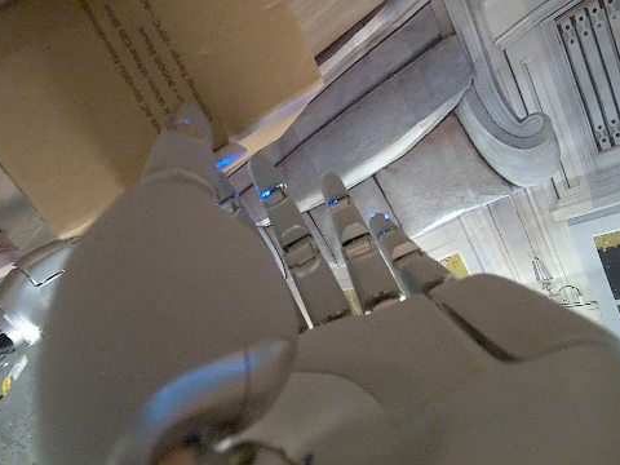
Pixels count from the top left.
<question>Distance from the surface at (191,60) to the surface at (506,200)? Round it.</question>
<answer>Roughly 55 centimetres in a straight line.</answer>
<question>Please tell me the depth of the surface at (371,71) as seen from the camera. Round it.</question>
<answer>51 centimetres, roughly.</answer>
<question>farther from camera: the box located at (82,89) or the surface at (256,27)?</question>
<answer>The surface at (256,27) is deeper.</answer>
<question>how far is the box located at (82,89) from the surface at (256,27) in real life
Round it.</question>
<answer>The distance is about 9 centimetres.</answer>
